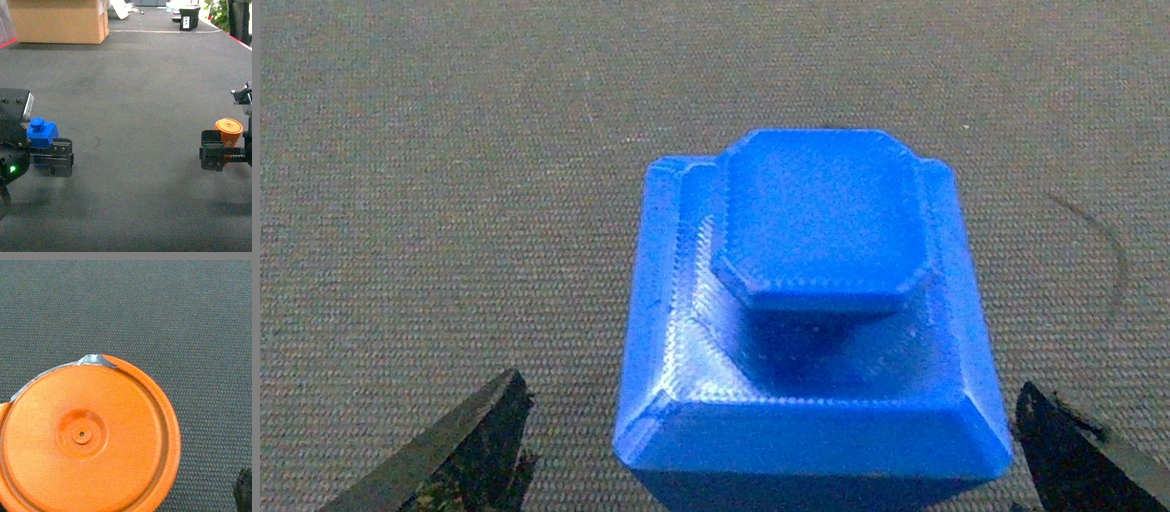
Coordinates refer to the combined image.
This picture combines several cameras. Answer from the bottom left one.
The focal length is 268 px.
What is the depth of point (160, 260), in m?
0.22
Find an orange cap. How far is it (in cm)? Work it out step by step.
Location: (84, 466)
Endpoints: (6, 510), (164, 393)
Size in pixels = sqrt((164 - 6)^2 + (510 - 393)^2) = 197 px
Real size: about 5.1 cm
Distance from the camera = focal length * real size / size in pixels = 268 * 5.1 / 197 = 6.9 cm
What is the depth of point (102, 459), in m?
0.07
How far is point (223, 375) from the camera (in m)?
0.17
